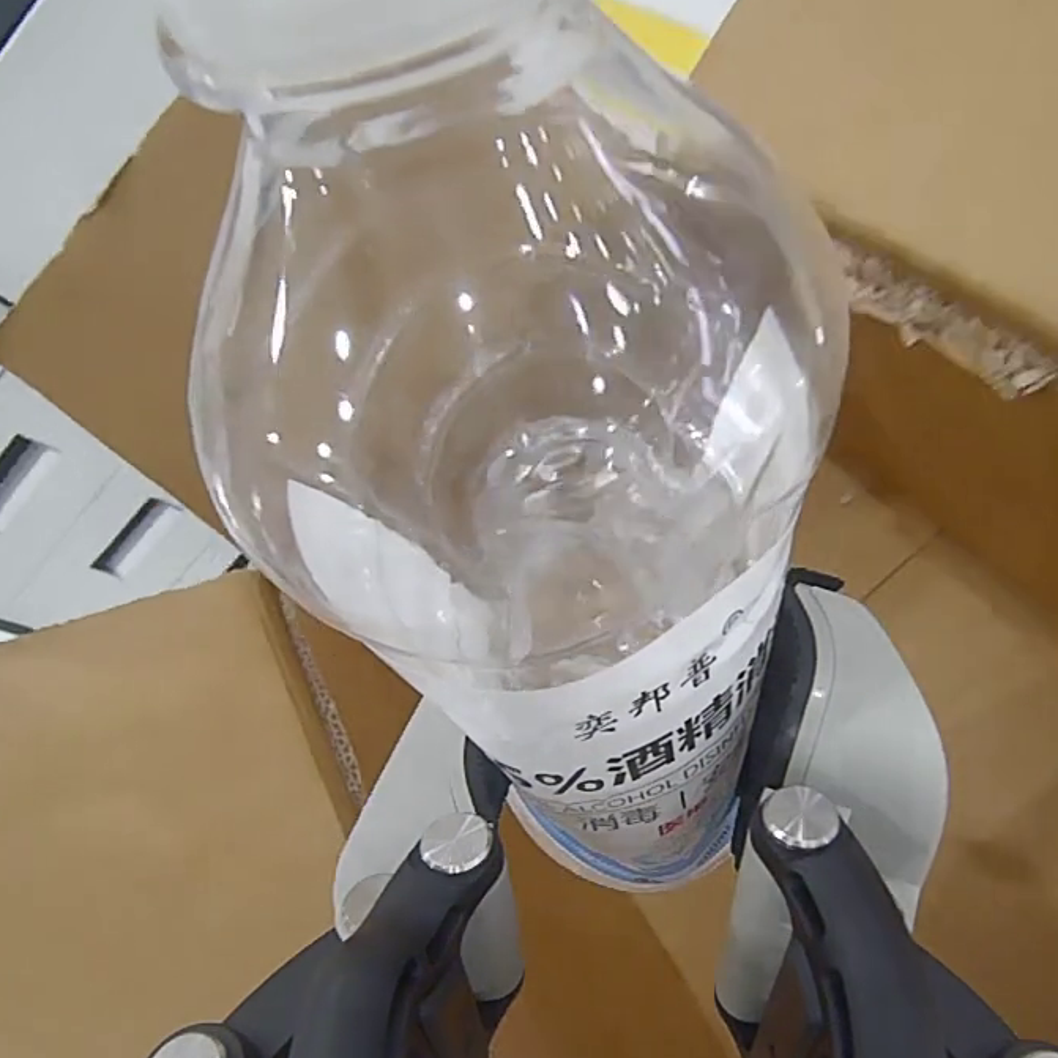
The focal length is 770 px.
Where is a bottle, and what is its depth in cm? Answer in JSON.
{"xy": [522, 352], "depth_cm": 5.9}
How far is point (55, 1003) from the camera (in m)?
0.202
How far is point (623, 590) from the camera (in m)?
0.065
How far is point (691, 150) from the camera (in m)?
0.061
